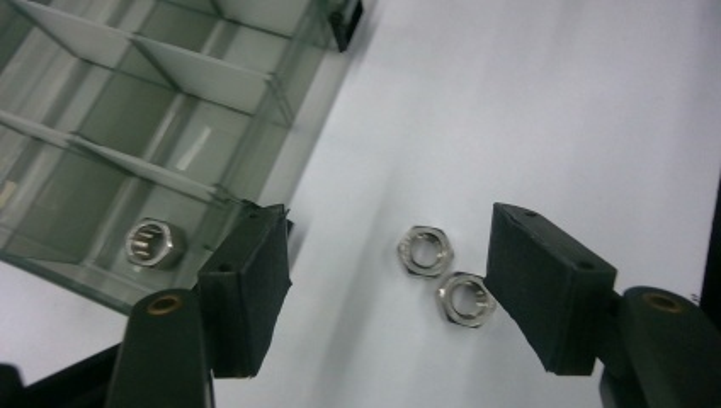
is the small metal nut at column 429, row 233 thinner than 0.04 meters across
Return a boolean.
true

